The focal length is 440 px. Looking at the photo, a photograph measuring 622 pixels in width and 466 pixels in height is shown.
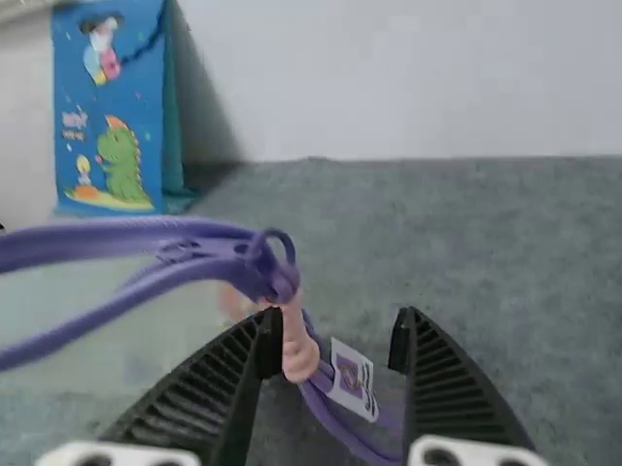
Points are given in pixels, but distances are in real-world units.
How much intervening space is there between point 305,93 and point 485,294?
28.3cm

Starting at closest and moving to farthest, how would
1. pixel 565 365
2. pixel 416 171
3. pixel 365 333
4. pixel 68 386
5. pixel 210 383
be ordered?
pixel 210 383 < pixel 565 365 < pixel 365 333 < pixel 68 386 < pixel 416 171

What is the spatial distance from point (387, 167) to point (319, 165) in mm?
85

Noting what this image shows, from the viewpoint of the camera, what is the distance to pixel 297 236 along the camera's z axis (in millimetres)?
421

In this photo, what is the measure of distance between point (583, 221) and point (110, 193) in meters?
0.49

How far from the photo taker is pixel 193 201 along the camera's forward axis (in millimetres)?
530

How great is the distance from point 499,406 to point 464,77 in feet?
1.19

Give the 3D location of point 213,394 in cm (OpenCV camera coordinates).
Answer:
(-2.1, 3.2, 8.6)

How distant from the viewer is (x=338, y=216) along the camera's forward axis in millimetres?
426

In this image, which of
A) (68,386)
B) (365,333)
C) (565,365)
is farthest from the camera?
(68,386)

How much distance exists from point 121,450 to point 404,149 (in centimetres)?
43.1

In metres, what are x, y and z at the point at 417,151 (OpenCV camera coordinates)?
(0.102, -0.086, 0.460)

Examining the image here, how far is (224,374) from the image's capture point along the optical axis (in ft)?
0.31

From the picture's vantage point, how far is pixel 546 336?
0.27 metres

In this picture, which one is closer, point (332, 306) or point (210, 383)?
point (210, 383)

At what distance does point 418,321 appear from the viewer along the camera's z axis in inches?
4.88

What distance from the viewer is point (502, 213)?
0.36m

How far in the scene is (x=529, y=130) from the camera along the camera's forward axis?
398mm

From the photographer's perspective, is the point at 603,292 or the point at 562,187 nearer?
the point at 603,292

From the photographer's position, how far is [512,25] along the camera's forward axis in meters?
0.35

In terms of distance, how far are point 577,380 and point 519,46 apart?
259 millimetres

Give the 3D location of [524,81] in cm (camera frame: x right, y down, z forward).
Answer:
(17.2, -12.9, 37.1)

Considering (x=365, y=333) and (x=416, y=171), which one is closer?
(x=365, y=333)
